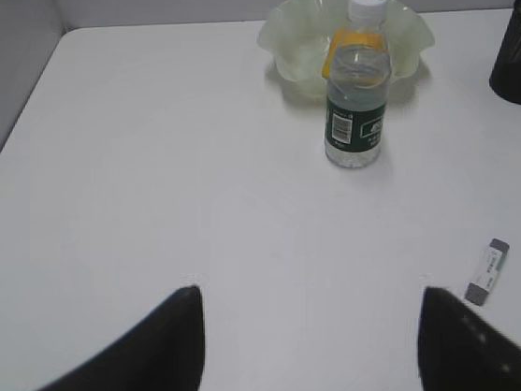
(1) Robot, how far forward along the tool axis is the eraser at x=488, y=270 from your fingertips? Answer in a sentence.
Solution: Looking down the gripper's axis, the fingertips are behind the eraser at x=488, y=270 by 24.0 centimetres.
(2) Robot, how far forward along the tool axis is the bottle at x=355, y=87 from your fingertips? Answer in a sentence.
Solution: Looking down the gripper's axis, the fingertips are behind the bottle at x=355, y=87 by 31.6 centimetres.
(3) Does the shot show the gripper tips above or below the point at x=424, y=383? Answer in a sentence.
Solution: In the shot, the gripper tips are above the point at x=424, y=383.
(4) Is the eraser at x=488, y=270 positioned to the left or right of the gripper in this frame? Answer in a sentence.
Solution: For alignment with the eraser at x=488, y=270, the direction of travel is right.
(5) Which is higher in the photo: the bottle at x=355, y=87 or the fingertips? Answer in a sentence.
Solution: The bottle at x=355, y=87 is higher in the photo.
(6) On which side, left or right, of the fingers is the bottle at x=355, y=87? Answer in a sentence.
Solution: To line up with the bottle at x=355, y=87, the gripper must shift right.
